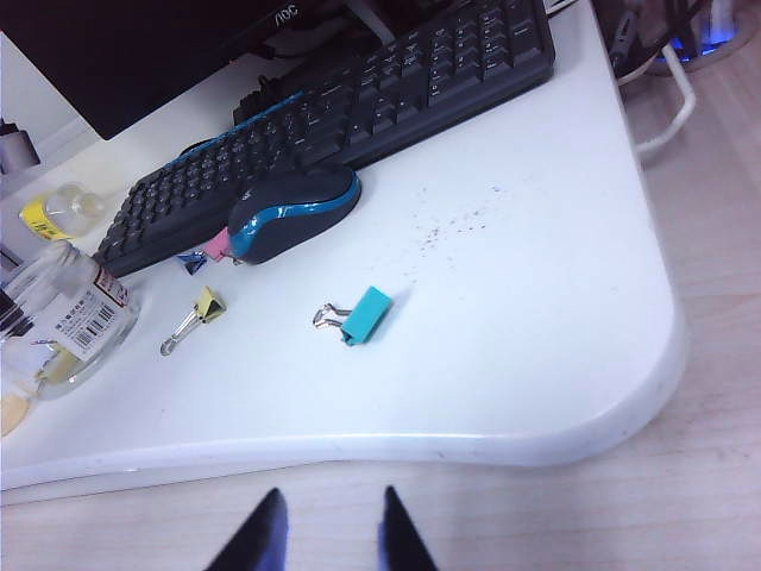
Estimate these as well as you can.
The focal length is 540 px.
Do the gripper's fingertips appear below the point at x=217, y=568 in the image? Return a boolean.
false
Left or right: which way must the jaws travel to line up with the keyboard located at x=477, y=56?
right
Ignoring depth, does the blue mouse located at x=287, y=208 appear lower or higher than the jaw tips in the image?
higher
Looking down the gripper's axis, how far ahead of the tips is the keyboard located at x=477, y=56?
12.6 inches
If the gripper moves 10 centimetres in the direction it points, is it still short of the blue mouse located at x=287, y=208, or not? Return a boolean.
true
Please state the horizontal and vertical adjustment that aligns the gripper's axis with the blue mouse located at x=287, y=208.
2.3 inches left and 2.2 inches down
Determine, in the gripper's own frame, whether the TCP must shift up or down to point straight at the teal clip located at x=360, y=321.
down
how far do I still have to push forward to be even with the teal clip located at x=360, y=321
5.3 inches
